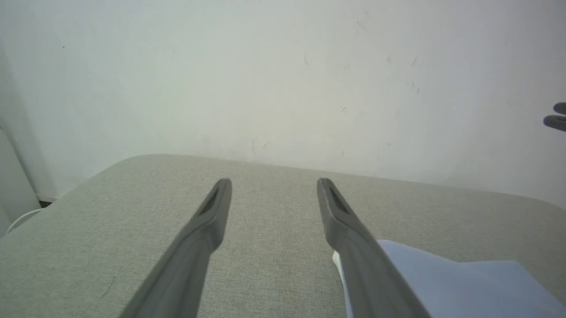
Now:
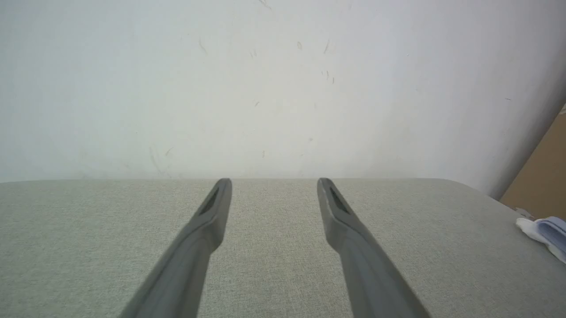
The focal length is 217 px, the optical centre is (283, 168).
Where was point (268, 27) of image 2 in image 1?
[362, 45]
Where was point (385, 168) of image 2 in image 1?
[463, 181]
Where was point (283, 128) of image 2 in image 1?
[363, 132]
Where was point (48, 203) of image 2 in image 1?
[198, 167]
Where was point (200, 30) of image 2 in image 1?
[306, 48]
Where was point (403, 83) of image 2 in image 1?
[490, 96]
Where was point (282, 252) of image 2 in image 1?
[371, 222]
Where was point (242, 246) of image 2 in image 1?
hidden
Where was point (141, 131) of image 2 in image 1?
[249, 125]
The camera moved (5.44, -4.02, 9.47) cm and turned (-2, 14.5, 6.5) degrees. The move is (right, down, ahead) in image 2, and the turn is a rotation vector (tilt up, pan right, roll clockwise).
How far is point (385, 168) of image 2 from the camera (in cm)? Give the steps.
Same point in image 1: (463, 181)
Lens distortion: small
With the camera's turn undone = (463, 181) rotated by (2, -14.5, -6.5) degrees = (385, 157)
Shift in y = 157 - 168 = -11 px
Pixels from centre = 157 - 168 = -11 px
Depth = (focal length × move down - pixels from centre × move ahead) / shift = (217 × (-4.02) - (-11) × 9.47) / (-11) = (-872.34 - (-104.17)) / (-11) = -768.17 / (-11) = 69.8 cm
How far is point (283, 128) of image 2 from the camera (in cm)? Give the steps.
Same point in image 1: (363, 132)
Lens distortion: small
With the camera's turn undone = (363, 132) rotated by (2, -14.5, -6.5) degrees = (301, 121)
Shift in x = 301 - 283 = 18 px
Pixels from centre = 301 - 283 = 18 px
Depth = (focal length × move right - pixels from centre × move ahead) / shift = (217 × 5.44 - 18 × 9.47) / 18 = (1180.48 - 170.46) / 18 = 1010.02 / 18 = 56.1 cm
